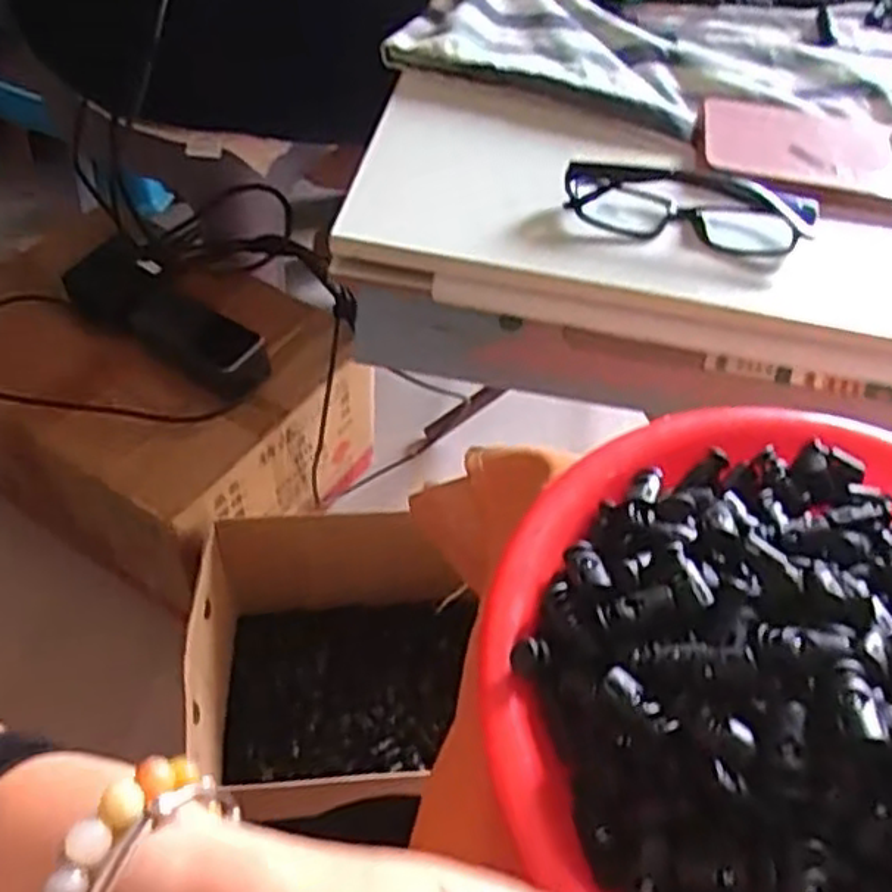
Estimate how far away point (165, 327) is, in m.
0.810
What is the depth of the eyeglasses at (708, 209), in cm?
47.6
